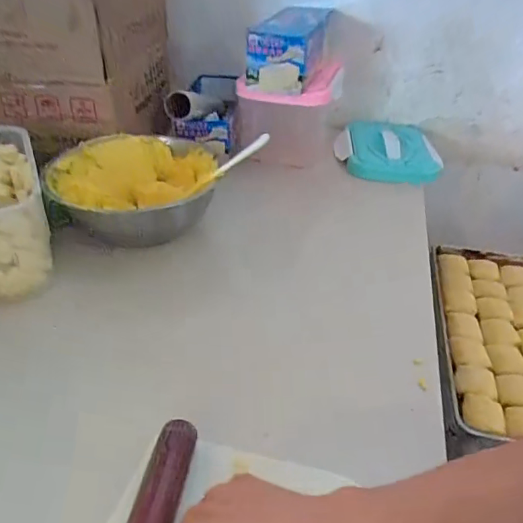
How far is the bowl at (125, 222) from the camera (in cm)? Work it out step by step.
Opposite edges: (41, 177), (221, 157)
True size ~ 24.0 cm
Size in the image = sqrt((221 - 41)**2 + (177 - 157)**2) = 181 px
Focal length ~ 470 px
Depth = focal length * true size / size in the image = 470 * 24.0 / 181 = 62.3 cm
